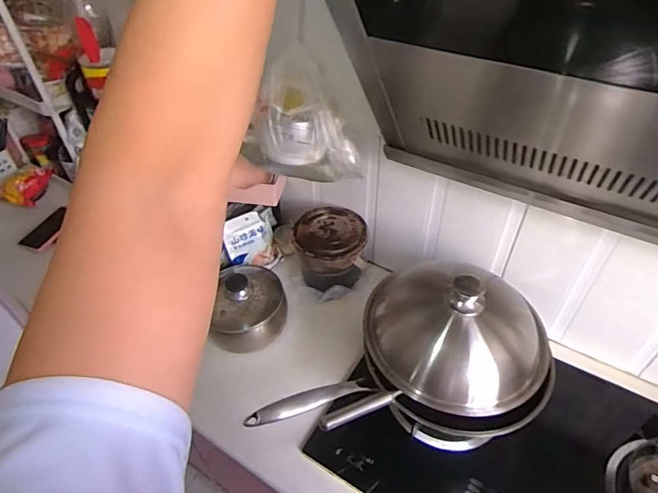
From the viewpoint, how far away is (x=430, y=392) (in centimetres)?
77.1

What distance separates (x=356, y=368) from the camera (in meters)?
0.885

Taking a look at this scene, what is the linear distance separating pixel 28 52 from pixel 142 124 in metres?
1.041

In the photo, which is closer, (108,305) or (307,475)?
(108,305)

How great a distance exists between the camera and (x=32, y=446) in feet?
0.577

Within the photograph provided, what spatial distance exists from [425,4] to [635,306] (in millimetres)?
732

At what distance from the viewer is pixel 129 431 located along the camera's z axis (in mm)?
189

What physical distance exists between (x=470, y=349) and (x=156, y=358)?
611mm

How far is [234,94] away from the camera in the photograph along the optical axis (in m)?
0.236

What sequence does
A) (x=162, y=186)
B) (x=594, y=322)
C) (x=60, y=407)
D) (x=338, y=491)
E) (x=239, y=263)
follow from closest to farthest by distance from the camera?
(x=60, y=407)
(x=162, y=186)
(x=338, y=491)
(x=594, y=322)
(x=239, y=263)

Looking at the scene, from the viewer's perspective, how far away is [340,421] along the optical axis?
0.598 m

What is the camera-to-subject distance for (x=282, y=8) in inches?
29.87

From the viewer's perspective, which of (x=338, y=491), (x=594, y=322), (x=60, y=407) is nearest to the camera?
(x=60, y=407)

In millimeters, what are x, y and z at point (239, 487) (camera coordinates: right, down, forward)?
(-256, 688, 1269)

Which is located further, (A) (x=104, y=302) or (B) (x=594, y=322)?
(B) (x=594, y=322)

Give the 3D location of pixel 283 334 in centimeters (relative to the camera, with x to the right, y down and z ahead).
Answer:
(-9.8, 18.8, 94.9)

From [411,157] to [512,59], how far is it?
0.272 metres

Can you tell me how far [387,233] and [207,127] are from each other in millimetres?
802

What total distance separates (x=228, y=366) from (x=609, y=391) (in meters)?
0.716

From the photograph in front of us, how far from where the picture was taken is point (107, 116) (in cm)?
21.5

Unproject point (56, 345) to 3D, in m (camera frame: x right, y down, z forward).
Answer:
(-0.123, 0.045, 0.202)

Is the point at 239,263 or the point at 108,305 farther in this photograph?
the point at 239,263

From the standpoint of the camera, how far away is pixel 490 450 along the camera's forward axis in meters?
0.911
